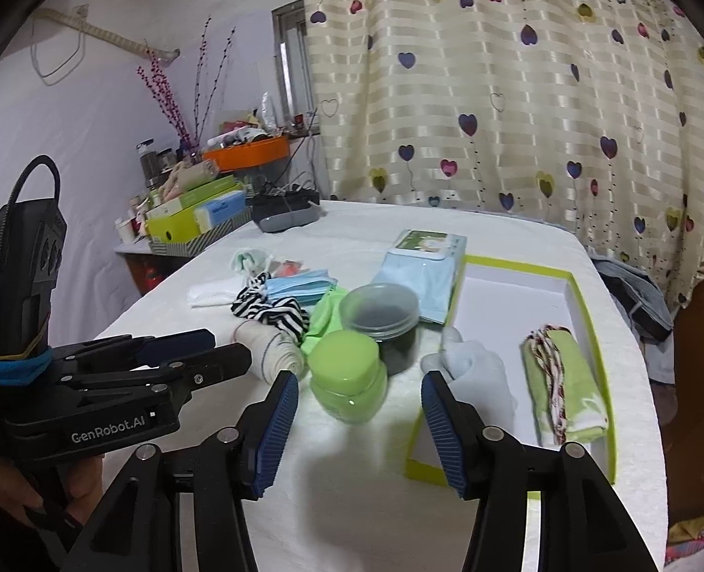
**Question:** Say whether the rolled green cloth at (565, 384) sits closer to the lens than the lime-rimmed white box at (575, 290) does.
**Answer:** Yes.

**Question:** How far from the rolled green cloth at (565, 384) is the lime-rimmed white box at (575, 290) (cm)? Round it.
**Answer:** 17

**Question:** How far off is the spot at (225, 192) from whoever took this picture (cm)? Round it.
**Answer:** 75

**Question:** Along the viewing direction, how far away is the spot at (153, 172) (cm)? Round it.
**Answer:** 97

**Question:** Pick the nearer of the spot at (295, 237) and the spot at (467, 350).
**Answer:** spot at (467, 350)

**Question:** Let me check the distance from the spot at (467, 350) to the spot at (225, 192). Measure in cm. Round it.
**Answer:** 78

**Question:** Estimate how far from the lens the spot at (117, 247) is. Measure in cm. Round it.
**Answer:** 93

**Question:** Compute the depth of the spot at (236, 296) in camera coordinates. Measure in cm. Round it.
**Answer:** 39

